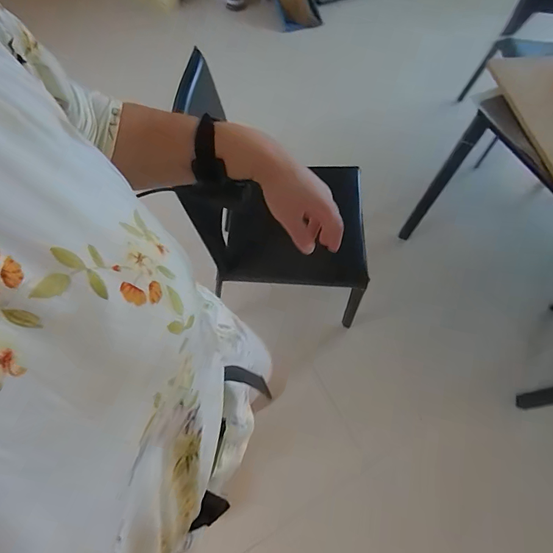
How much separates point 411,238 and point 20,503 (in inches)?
60.97

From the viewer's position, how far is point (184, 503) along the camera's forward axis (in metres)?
0.33

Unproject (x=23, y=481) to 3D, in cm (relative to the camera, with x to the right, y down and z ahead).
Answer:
(-10.3, 8.3, 17.5)

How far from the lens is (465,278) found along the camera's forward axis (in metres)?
1.63

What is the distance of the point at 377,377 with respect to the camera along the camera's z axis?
117.0cm

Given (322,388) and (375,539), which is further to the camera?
(322,388)

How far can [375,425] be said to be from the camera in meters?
1.11

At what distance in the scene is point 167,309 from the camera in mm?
220

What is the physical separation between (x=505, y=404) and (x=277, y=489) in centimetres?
82.5

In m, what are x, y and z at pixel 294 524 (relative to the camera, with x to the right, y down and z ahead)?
(0.053, 0.625, 1.055)

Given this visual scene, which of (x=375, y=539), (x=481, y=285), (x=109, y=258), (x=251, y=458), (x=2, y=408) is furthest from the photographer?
(x=481, y=285)

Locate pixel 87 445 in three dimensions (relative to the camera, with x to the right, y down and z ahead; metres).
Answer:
(-0.088, 0.077, 0.196)

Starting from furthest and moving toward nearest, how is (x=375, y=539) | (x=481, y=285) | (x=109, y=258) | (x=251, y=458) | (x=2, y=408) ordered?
(x=481, y=285) → (x=251, y=458) → (x=375, y=539) → (x=109, y=258) → (x=2, y=408)

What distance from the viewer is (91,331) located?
18.9 centimetres

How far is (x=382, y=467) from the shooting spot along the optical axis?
3.486 ft

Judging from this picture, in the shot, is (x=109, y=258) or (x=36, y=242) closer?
(x=36, y=242)

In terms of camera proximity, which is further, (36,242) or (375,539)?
(375,539)

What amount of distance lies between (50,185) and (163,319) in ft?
0.29

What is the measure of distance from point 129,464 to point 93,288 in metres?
0.10

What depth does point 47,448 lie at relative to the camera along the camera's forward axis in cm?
18.2

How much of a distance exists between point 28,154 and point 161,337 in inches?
4.37

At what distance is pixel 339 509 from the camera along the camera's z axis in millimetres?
1048

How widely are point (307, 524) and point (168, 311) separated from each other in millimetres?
1036
